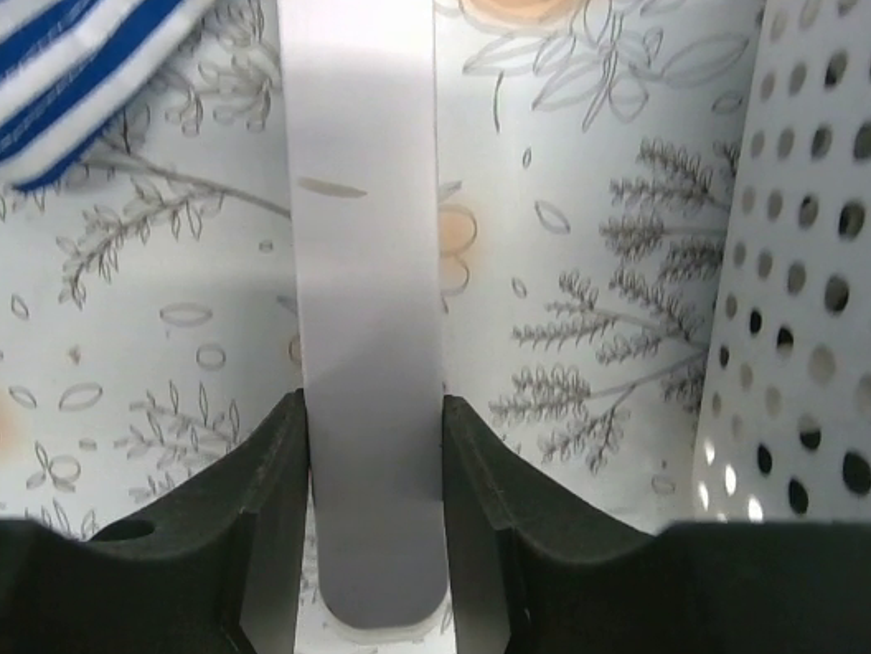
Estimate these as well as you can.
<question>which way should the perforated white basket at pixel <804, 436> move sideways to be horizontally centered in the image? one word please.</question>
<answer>Left</answer>
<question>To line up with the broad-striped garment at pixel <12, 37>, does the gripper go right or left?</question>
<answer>Left</answer>
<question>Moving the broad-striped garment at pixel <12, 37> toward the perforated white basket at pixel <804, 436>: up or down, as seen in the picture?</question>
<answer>Down</answer>
